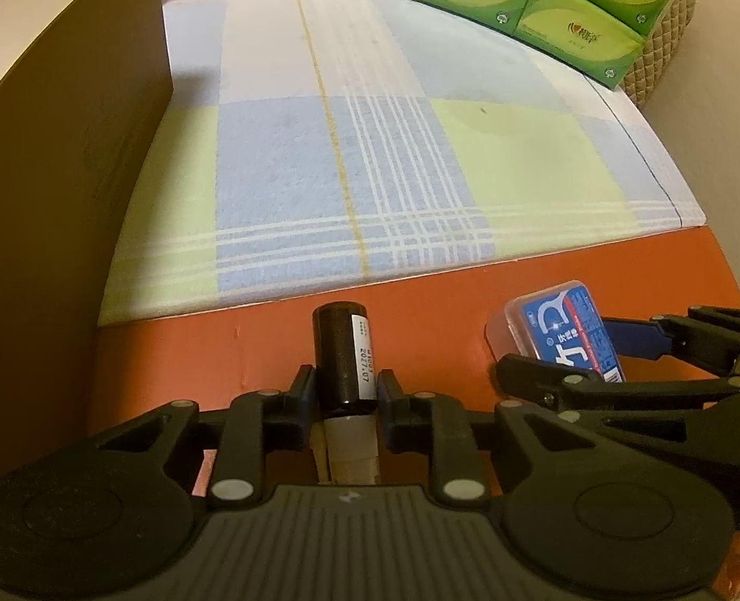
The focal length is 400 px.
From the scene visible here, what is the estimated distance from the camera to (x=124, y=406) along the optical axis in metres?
0.147

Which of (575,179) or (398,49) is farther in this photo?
(398,49)

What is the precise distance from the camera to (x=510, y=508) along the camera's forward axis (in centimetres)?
5.5

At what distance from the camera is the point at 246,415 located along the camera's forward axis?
3.51 inches

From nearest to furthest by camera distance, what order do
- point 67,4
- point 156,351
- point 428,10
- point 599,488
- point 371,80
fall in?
point 599,488 < point 67,4 < point 156,351 < point 371,80 < point 428,10

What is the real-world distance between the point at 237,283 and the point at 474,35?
33.1 centimetres

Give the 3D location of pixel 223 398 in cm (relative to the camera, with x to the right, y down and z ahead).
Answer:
(-6.3, 4.3, 15.9)

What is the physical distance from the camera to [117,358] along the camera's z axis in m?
0.154

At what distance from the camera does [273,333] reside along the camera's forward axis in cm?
17.4

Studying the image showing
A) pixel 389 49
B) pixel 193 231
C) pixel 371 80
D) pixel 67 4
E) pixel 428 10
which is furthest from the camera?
pixel 428 10

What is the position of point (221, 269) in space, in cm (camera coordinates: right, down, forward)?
(-7.1, -1.5, 18.0)

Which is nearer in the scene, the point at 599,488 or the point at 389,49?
the point at 599,488

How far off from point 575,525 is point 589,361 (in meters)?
0.136

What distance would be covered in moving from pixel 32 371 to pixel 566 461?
0.158 metres

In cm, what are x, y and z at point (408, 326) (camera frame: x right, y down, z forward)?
(1.9, 1.2, 18.9)

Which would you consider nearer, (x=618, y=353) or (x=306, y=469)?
(x=306, y=469)

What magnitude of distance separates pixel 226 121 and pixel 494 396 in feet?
0.723

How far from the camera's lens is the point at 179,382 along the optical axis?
157 mm

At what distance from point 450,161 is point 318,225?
9.9cm

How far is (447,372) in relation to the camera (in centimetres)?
18.3

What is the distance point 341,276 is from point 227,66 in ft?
0.611

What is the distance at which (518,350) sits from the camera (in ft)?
0.565

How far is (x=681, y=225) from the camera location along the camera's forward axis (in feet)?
0.895
